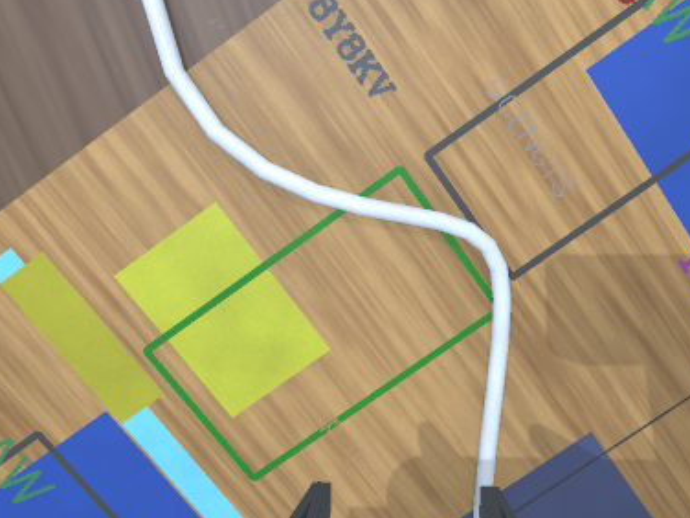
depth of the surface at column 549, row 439 Looks like 24 cm.
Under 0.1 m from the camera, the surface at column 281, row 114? Nope
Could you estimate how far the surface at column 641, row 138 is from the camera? 21 cm.
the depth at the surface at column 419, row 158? I'd say 22 cm.
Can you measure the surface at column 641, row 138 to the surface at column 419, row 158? My estimate is 8 cm.
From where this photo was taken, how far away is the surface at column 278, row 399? I'd estimate 24 cm.
